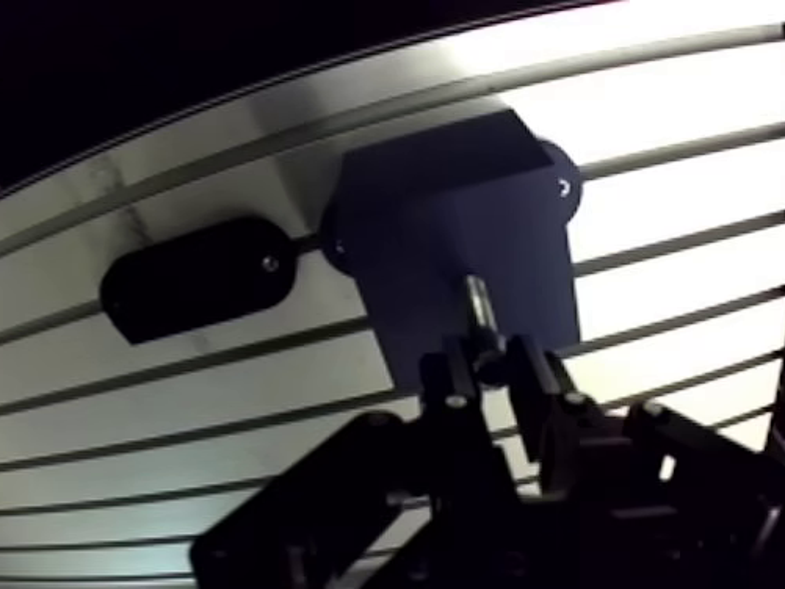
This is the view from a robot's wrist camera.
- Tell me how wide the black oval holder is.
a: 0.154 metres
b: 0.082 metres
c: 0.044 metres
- c
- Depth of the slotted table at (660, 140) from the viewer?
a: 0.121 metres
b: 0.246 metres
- b
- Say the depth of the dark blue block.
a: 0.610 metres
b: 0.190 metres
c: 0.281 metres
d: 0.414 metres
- b
